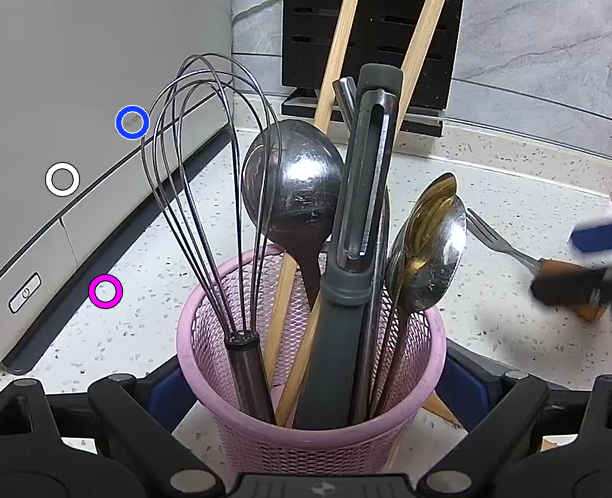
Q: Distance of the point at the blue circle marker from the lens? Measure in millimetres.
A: Estimated at 295 mm.
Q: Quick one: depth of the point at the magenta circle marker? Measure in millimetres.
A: It's roughly 286 mm from the lens.
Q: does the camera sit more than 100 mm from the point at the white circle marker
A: yep
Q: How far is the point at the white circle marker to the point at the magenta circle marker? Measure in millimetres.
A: That's roughly 89 mm.
